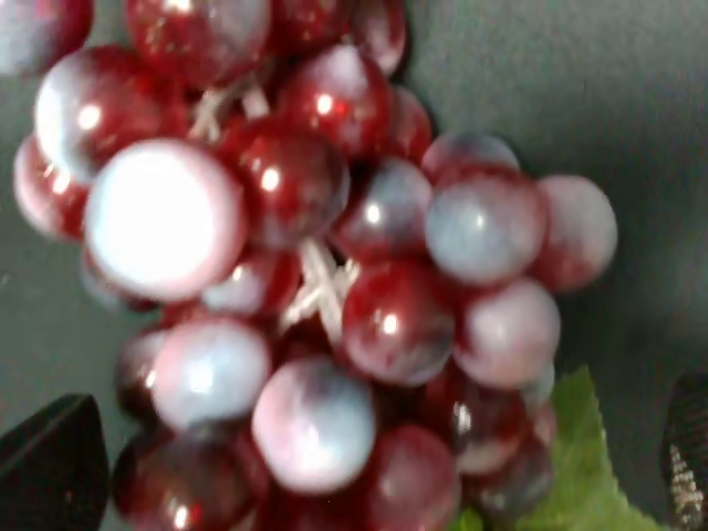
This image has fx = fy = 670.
The point at (303, 501) is how far from the point at (505, 123)? (Unit: millimetres) Digits only.
Answer:
86
How far does the camera sit from the point at (381, 426)? (Unit: millimetres) Digits only.
Answer:
105
Range to the point at (342, 198)? (Unit: millimetres) Digits only.
Answer:
93
How far into the scene is the point at (303, 501), counting from the camera? (Unit: millimetres) Digits only.
Answer:
98
